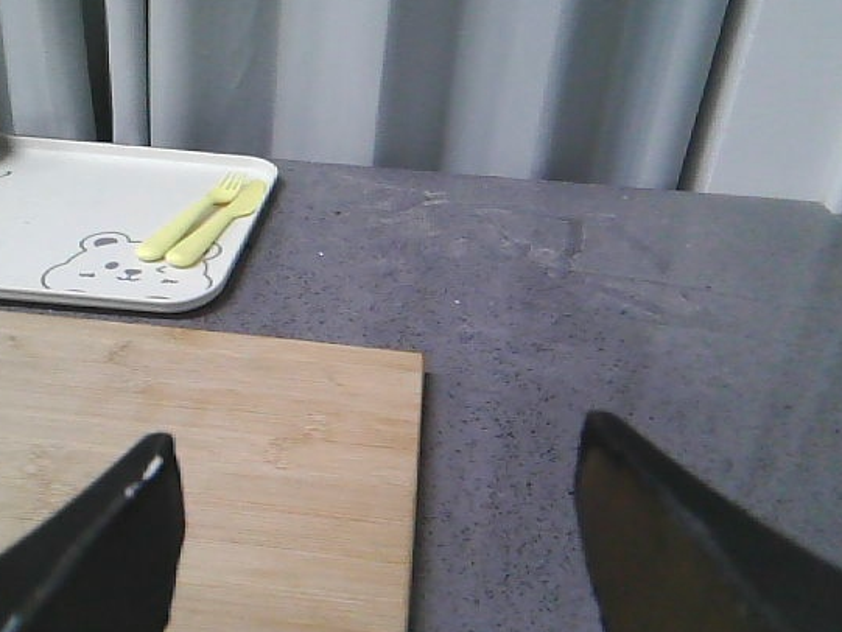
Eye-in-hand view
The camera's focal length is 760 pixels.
the cutting board at (298, 435) L/R	Left.
the cutting board at (298, 435) distance along gripper axis	23.2 cm.
